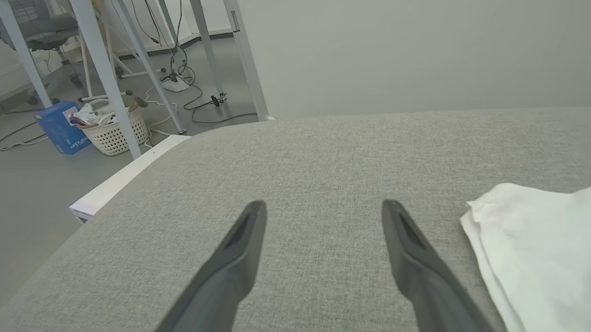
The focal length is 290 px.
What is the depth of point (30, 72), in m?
1.222
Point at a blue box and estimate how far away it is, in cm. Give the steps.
Position in the image: (65, 134)
Endpoints: (53, 105), (76, 151)
Span in pixels = √((76 - 53)² + (151 - 105)²) = 51 px
True span ≈ 20.8 cm
Distance from the camera = focal length × true span / span in pixels = 290 × 20.8 / 51 = 118.3 cm
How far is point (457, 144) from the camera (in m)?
0.250
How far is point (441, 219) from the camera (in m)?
0.185
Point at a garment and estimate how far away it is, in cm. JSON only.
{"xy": [584, 252], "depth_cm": 14.9}
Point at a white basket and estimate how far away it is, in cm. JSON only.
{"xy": [105, 136], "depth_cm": 113.8}
